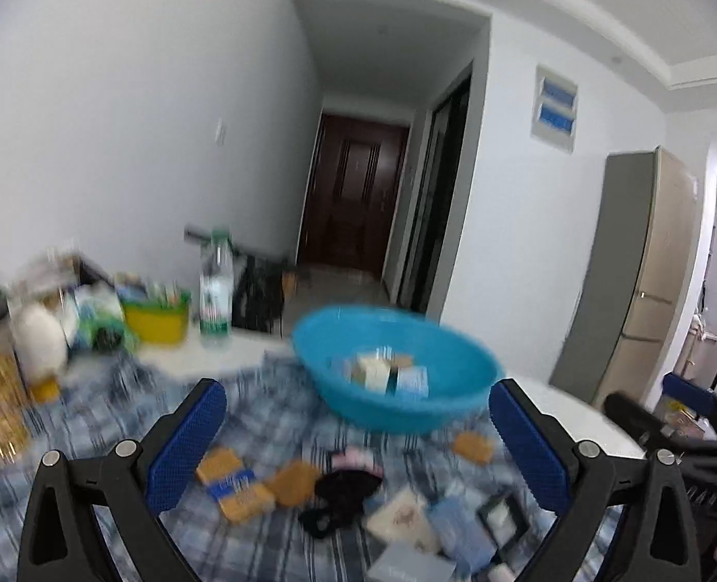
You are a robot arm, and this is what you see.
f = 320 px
1. distance from camera to point (405, 75)?
Around 2.705 m.
2. How far is point (402, 344) located from point (405, 75)?
Around 3.145 m, point to point.
3. Work out how far point (144, 211) is from the camera's viewpoint.
Approximately 0.824 m.
4. Determine whether point (402, 344) is positioned farther from the camera than point (601, 195).
no
5. Which of these two is further from the camera: point (253, 277), point (428, 215)?
Looks like point (428, 215).
